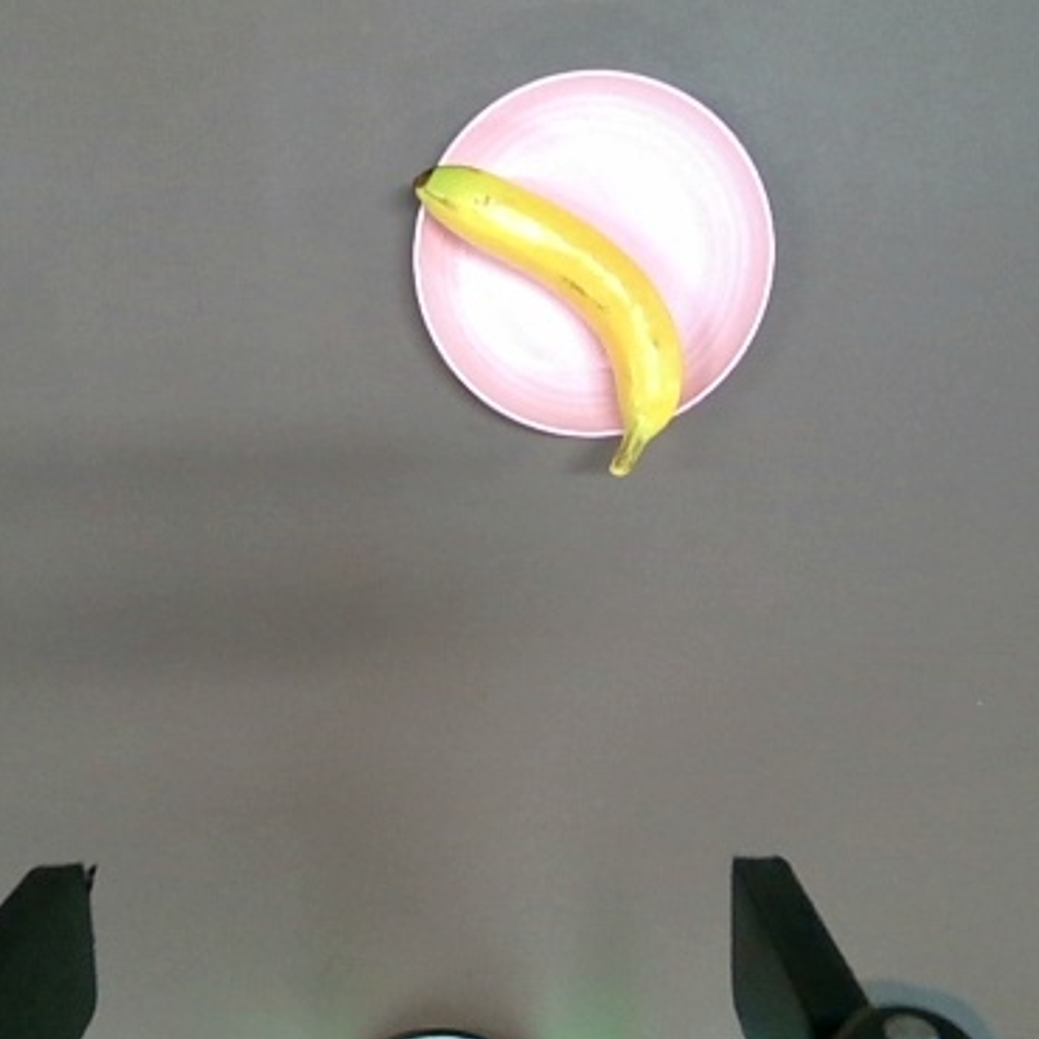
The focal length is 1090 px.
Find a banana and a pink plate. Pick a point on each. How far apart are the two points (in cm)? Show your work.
Banana: at (506, 220), depth ≈ 56.7 cm
Pink plate: at (605, 141), depth ≈ 59.4 cm
Difference in the image plane ≈ 7.4 cm
Depth difference = 59.4 - 56.7 = 2.7 cm
Distance = sqrt(difference in the image plane^2 + depth difference^2) = sqrt(7.4^2 + 2.7^2) = 7.9 cm
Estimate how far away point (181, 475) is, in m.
0.64
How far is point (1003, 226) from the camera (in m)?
0.61
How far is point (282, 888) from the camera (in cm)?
69.8
